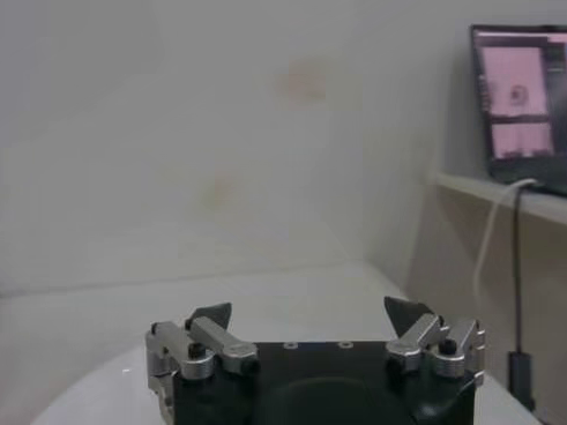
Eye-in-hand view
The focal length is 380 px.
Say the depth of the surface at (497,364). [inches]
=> 30.2 inches.
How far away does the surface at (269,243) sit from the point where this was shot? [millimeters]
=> 675 millimeters.
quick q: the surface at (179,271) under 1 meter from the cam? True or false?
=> True.
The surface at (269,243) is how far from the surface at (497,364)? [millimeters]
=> 544 millimeters.
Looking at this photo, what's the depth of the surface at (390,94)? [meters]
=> 0.659 meters.
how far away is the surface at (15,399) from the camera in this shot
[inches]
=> 15.1 inches.
